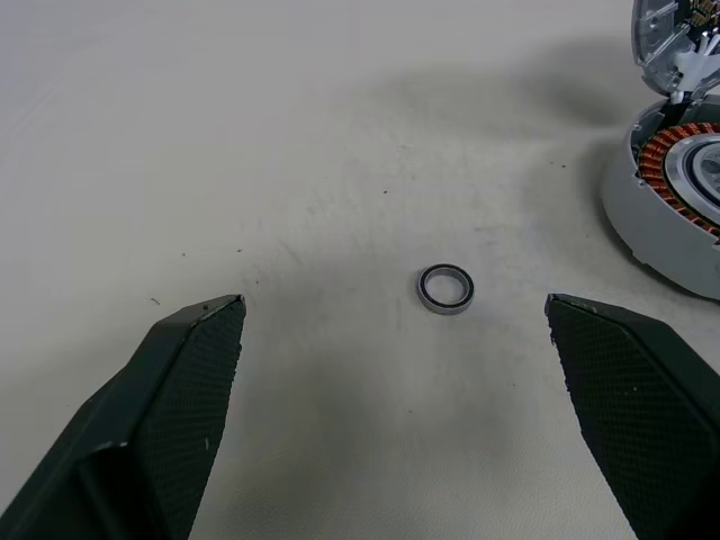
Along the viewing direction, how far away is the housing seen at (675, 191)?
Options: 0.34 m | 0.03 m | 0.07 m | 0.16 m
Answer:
0.16 m
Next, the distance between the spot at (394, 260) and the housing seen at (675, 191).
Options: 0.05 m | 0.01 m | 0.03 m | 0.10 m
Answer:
0.10 m
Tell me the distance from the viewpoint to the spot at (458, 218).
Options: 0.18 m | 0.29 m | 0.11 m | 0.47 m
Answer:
0.18 m
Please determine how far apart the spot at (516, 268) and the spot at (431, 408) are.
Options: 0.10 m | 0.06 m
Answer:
0.06 m
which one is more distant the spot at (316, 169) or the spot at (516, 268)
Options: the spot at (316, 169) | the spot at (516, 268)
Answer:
the spot at (316, 169)
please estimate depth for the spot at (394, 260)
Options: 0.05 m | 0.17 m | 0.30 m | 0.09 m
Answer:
0.17 m
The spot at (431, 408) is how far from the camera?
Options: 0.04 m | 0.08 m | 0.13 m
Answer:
0.13 m
